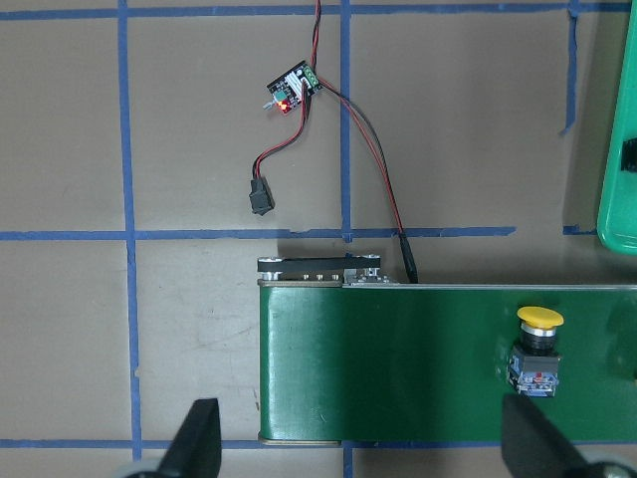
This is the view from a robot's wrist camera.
Is the yellow-capped push-button switch located at (538, 318) to the gripper's left or to its right?
A: right B: left
A
What is the forward (approach-axis) distance from the jaw tips to the yellow-capped push-button switch located at (538, 318)?
A: 26.0 cm B: 39.9 cm
A
